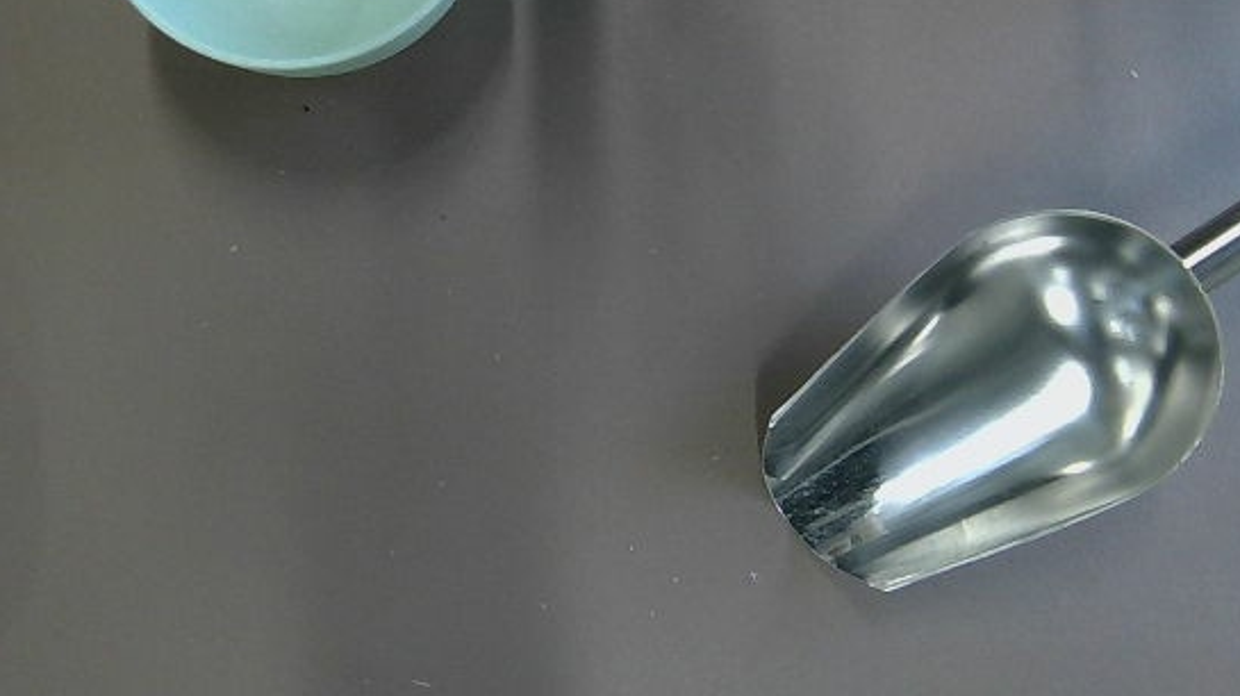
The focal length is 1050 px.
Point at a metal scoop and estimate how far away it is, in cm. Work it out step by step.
Pixel: (995, 403)
Edges: (992, 226), (1111, 509)
Apparent size = √((1111 - 992)² + (509 - 226)²) = 307 px
Real size ≈ 9.9 cm
Depth = focal length · real size / apparent size = 1050 · 9.9 / 307 = 33.9 cm
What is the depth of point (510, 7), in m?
0.391
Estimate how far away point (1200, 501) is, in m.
0.367
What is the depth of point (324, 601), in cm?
37.9
